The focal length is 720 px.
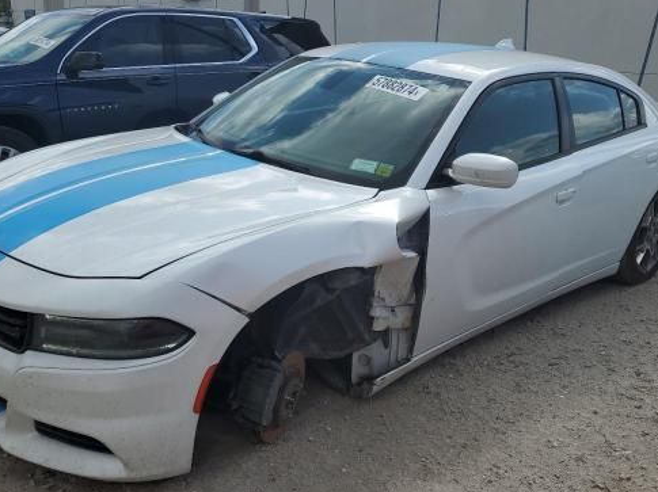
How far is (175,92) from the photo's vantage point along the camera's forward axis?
21.0ft

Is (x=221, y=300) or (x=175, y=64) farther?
(x=175, y=64)

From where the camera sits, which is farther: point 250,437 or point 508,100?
point 508,100

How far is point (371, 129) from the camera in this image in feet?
10.9

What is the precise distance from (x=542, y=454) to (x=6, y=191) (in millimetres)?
2456

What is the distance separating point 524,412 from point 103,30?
476 centimetres

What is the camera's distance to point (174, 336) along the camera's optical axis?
7.47 ft

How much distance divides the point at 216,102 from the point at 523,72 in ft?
5.69

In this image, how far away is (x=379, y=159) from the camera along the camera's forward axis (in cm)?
316

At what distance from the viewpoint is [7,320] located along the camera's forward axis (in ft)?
7.61

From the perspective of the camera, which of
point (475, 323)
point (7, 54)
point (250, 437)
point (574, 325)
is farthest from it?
point (7, 54)

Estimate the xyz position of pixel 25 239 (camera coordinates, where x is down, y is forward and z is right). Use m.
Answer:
(-0.02, 2.50, -1.07)

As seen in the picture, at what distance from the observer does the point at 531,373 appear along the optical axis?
11.8 feet

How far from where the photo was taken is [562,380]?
3565 millimetres

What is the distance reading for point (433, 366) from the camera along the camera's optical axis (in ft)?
11.8

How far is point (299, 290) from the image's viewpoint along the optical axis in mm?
2726

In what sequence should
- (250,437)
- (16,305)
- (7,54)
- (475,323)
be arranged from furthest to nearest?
(7,54) > (475,323) > (250,437) > (16,305)

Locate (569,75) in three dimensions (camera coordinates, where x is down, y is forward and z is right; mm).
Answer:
(-952, 4047, 1336)

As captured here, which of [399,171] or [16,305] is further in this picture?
[399,171]

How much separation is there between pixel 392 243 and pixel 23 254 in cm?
134

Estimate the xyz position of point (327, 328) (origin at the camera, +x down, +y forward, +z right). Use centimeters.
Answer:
(33, 283, -1)

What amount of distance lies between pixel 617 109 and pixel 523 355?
1684 mm

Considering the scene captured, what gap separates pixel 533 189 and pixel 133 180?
1.88 metres
